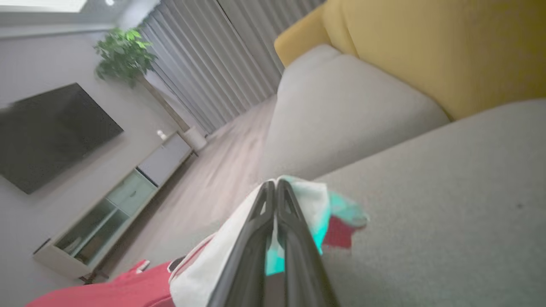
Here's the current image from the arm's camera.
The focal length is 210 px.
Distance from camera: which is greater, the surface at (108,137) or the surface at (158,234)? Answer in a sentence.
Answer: Of the surface at (108,137) and the surface at (158,234), the more distant from the viewpoint is the surface at (108,137).
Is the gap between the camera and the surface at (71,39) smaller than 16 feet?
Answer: yes
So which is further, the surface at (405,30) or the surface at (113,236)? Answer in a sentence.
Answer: From the camera's viewpoint, the farther of the surface at (405,30) and the surface at (113,236) is the surface at (113,236).
